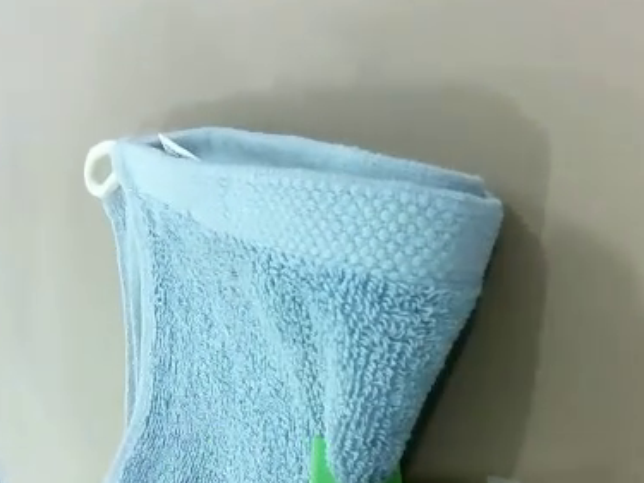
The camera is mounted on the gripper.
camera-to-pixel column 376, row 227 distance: 4.9 in
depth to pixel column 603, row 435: 4.7 in
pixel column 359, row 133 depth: 6.3 in
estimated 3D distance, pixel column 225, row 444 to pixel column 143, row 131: 5.2 in
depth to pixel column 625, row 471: 4.5 in
